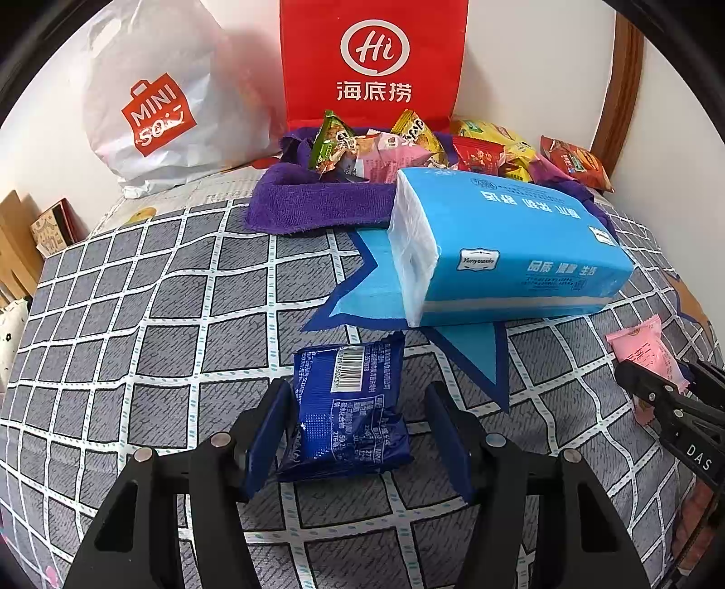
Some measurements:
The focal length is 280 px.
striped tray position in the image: no striped tray in this image
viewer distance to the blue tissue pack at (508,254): 0.107 m
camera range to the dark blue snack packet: 0.098 m
